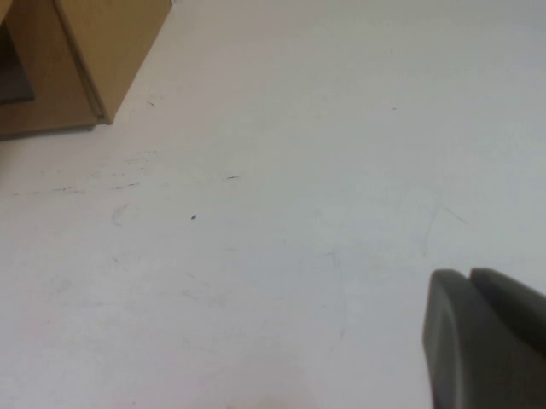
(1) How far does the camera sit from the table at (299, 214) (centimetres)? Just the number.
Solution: 34.0
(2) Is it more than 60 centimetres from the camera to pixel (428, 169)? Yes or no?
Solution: No
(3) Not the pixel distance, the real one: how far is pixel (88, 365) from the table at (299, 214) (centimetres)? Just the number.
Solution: 15.5
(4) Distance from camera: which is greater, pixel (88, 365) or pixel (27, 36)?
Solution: pixel (27, 36)
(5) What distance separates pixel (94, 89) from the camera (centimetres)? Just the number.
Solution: 44.7
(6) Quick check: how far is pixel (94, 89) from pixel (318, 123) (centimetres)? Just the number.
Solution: 19.6
